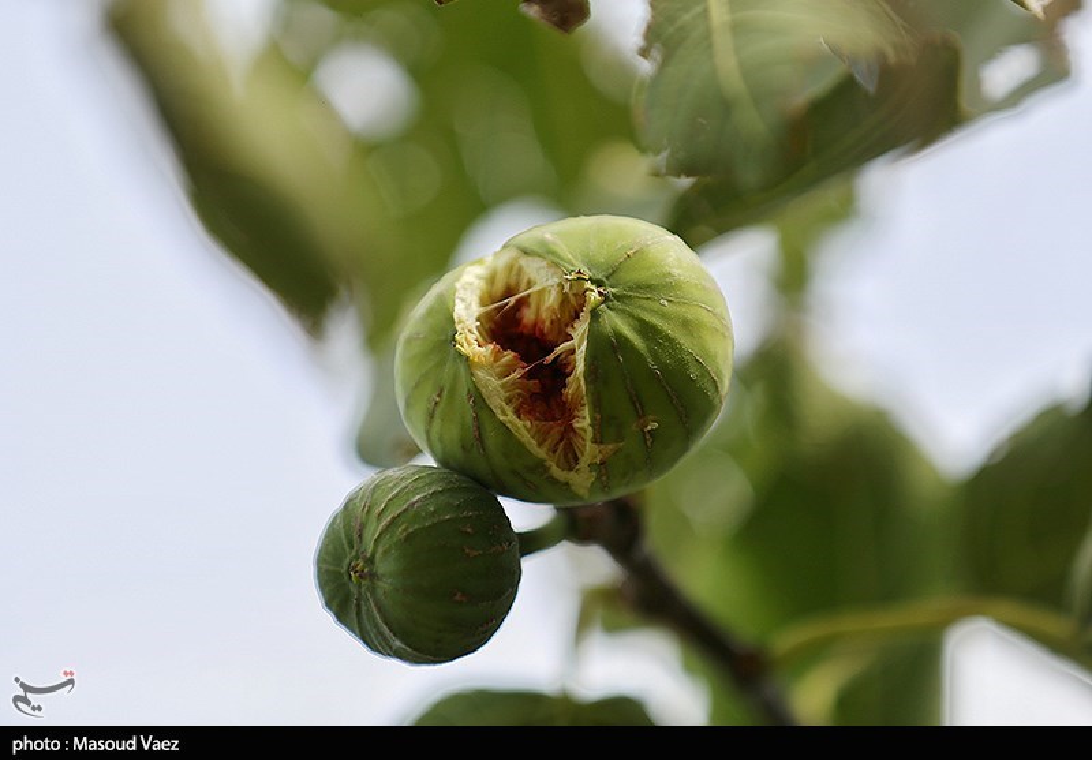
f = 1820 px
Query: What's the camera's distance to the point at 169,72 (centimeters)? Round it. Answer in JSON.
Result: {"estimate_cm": 36}
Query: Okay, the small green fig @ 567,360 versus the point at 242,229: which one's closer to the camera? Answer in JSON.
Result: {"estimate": "small green fig @ 567,360"}
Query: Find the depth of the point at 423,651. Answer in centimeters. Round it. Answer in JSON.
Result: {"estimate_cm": 26}
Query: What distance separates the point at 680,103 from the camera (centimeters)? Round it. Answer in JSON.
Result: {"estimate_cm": 26}
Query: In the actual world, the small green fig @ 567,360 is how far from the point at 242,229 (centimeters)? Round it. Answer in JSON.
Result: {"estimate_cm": 12}
